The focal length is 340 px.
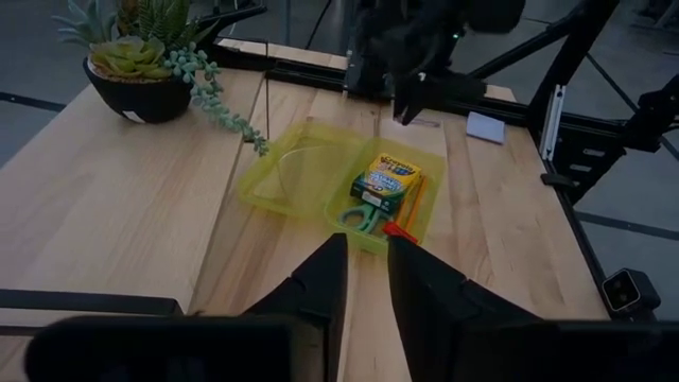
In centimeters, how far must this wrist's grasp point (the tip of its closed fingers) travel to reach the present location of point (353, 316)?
32.1

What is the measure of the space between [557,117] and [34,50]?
329.8 centimetres

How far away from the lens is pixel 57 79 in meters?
2.237

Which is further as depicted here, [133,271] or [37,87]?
[37,87]

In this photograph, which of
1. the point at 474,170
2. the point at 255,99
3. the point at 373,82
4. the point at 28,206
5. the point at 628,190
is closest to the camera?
the point at 28,206

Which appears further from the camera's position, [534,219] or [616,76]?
[616,76]

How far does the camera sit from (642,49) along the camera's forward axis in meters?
4.087

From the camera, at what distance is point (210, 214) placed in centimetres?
29.5

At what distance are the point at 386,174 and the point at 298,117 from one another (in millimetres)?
250

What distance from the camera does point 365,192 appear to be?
508 millimetres

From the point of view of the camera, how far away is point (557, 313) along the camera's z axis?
0.441 meters

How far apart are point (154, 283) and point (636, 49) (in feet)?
18.281

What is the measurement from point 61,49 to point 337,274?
3369 millimetres

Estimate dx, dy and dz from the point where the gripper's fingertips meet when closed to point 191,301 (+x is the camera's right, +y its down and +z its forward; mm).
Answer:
(-117, 57, 133)

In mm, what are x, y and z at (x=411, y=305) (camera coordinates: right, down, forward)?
(17, 27, 83)

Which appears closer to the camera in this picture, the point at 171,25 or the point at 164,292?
the point at 164,292

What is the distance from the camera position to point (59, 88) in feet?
7.092

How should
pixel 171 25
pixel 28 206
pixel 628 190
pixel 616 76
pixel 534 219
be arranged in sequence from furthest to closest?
1. pixel 616 76
2. pixel 628 190
3. pixel 534 219
4. pixel 171 25
5. pixel 28 206

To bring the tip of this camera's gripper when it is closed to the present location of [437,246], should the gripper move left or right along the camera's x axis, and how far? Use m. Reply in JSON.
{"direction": "right", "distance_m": 0.128}

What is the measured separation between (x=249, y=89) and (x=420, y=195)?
0.993 ft

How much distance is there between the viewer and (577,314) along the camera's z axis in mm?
444

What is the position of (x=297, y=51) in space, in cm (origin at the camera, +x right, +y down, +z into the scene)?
(-11.6, -37.3, 89.6)

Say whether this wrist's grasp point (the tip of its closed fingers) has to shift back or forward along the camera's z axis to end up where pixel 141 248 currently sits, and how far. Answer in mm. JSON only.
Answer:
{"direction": "forward", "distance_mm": 153}

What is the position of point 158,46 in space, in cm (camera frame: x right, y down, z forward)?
(-18.2, -14.7, 33.8)

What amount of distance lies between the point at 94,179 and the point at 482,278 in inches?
18.15

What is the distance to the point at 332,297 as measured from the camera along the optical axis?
6.7 centimetres

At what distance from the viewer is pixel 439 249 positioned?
49.1cm
